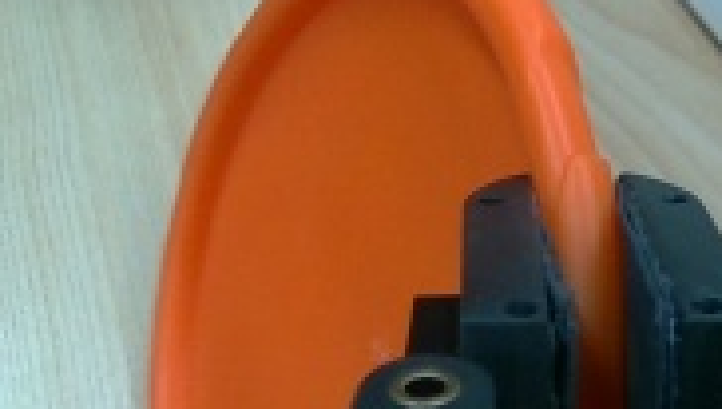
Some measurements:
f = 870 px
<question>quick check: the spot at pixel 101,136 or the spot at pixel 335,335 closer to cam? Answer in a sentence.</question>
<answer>I'd say the spot at pixel 335,335.</answer>
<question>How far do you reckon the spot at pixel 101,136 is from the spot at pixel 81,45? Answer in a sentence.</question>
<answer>It comes to 44 mm.</answer>
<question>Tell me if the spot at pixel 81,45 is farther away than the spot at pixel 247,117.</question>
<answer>yep</answer>
